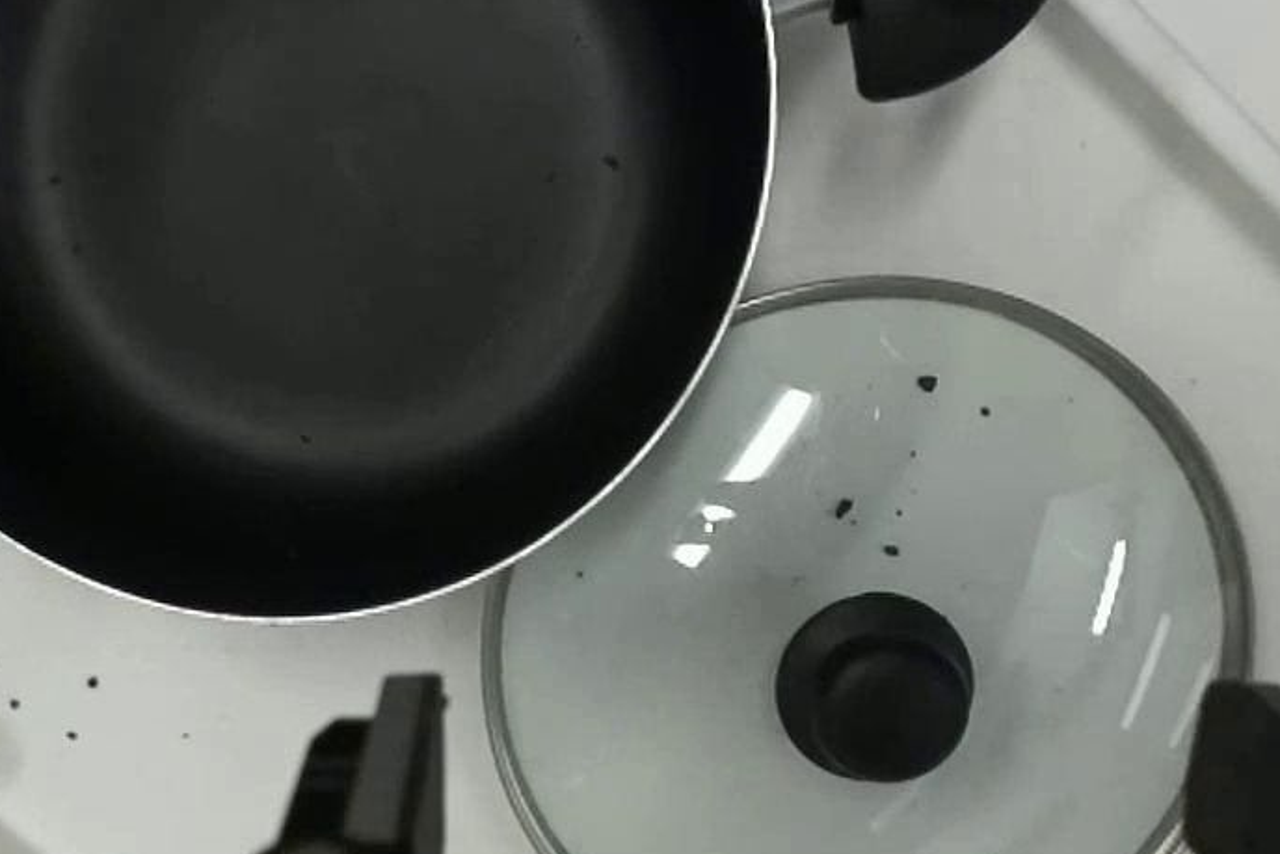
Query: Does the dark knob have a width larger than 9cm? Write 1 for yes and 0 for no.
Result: 0
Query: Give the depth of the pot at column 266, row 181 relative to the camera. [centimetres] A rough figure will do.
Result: 44
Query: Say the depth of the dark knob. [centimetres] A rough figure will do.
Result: 44
